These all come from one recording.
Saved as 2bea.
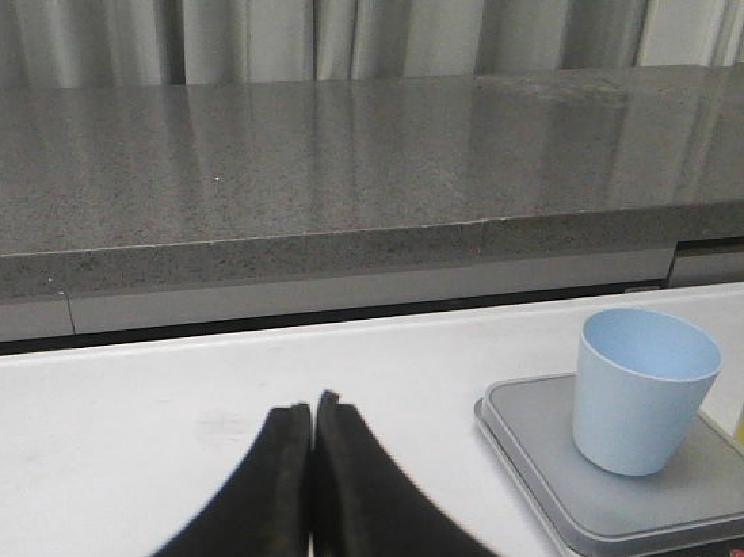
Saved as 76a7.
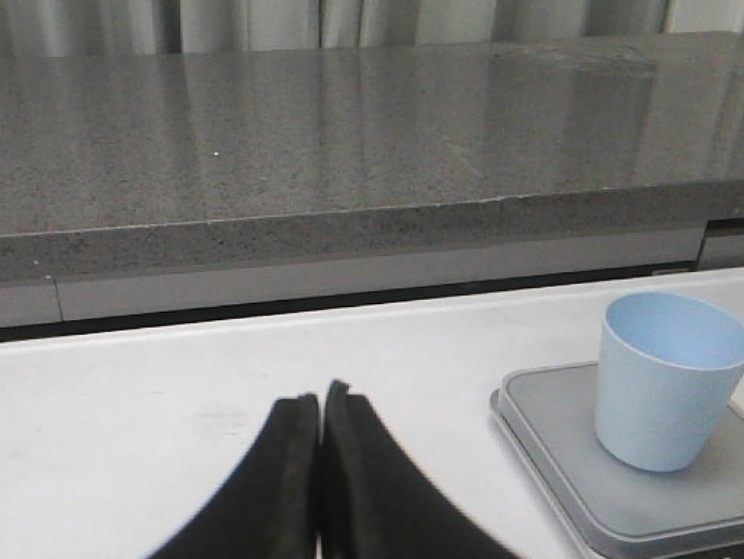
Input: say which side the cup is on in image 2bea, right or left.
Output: Right.
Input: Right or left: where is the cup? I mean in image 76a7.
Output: Right.
